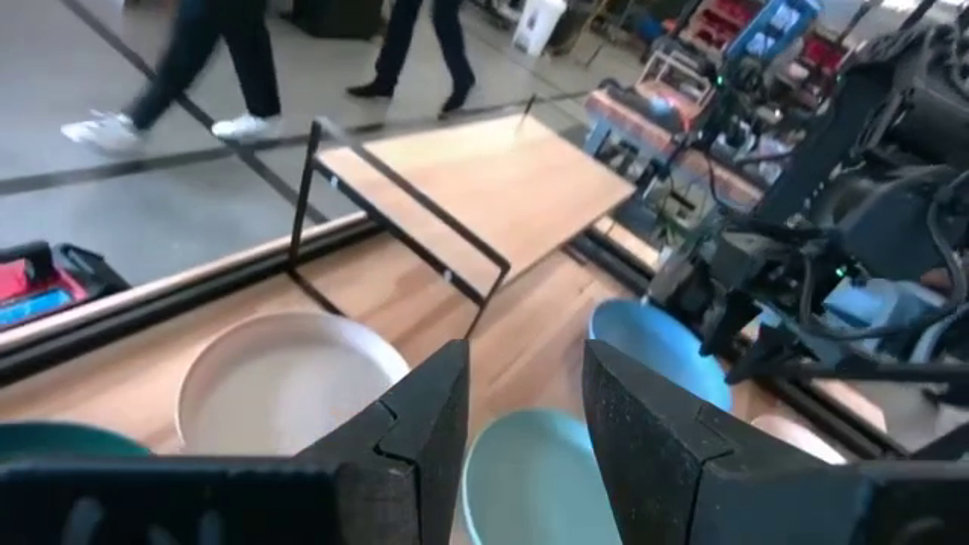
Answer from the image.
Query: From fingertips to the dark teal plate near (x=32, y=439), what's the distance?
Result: Roughly 0.353 m.
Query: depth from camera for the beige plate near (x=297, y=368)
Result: It's roughly 0.428 m from the lens.
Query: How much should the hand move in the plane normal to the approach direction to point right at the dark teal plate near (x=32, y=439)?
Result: The gripper should go 0.289 m to the left and 0.140 m down.
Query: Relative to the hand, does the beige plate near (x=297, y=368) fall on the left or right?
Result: I'm going with left.
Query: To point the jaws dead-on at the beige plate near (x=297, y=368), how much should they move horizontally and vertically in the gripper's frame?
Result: The in-plane displacement from the gripper axis to the beige plate near (x=297, y=368) amounts to 0.178 m to the left and 0.166 m down.
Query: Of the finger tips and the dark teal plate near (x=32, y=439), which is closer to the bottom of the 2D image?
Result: The dark teal plate near (x=32, y=439) is nearer the bottom of the 2D image than the finger tips.
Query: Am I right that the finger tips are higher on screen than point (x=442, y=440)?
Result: Yes.
